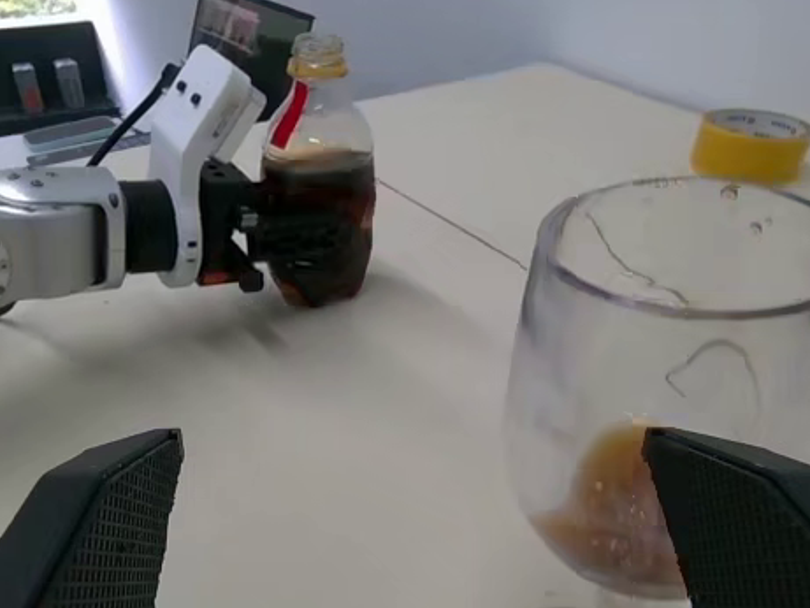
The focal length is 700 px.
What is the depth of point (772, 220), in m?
0.173
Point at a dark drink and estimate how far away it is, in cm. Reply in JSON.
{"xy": [322, 190], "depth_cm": 40.6}
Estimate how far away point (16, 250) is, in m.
0.339
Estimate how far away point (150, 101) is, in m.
0.386
